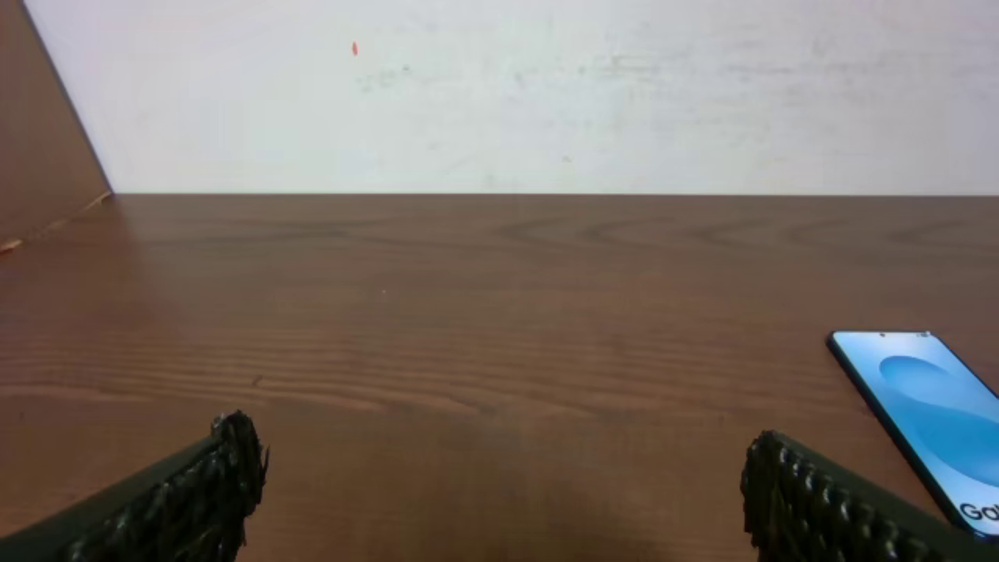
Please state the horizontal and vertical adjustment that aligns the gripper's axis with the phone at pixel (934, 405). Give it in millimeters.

right by 266 mm; down by 132 mm

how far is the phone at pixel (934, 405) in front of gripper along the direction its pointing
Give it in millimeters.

174 mm

